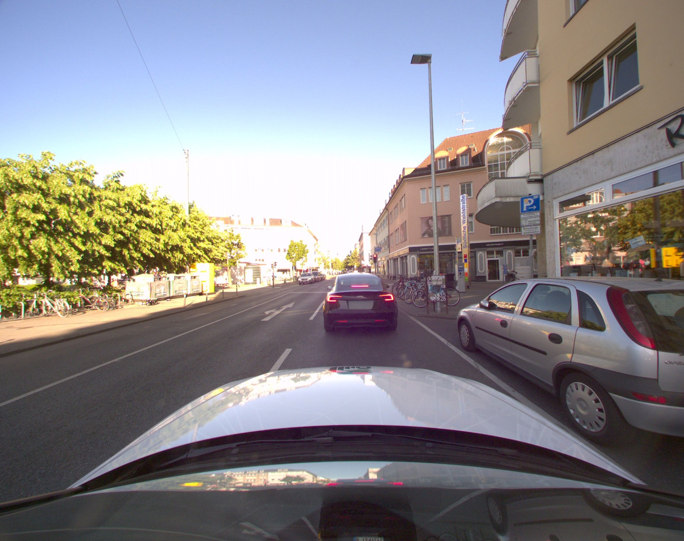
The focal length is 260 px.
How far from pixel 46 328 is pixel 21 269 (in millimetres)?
4219

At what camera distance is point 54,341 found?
22.2ft

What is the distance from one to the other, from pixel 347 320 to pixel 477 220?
376 inches

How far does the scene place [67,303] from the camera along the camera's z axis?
33.6 ft

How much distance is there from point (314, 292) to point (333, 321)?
12.7 m

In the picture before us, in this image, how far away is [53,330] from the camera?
7.83 meters

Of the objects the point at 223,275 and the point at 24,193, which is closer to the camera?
the point at 24,193

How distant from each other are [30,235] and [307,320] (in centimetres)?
1127

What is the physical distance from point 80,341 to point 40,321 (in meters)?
5.08

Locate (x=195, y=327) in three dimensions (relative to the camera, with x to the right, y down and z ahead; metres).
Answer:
(-4.53, 1.73, 7.66)

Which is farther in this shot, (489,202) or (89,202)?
(89,202)

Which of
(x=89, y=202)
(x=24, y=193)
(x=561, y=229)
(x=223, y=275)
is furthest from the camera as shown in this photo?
(x=223, y=275)

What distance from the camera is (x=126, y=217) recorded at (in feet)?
45.0

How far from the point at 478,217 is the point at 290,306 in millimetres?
9372

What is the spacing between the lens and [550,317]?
280cm

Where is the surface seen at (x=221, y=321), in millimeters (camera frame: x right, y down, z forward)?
(-4110, 1704, 8354)

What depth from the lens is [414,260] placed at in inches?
1065

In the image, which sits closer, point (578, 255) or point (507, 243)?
point (578, 255)

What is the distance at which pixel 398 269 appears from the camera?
35105mm

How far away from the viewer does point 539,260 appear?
35.4 feet

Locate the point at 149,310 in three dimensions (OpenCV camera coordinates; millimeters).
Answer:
(-9235, 1920, 11960)

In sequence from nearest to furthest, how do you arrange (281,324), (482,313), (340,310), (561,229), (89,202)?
1. (482,313)
2. (340,310)
3. (281,324)
4. (561,229)
5. (89,202)

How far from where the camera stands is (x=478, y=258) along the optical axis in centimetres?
2497
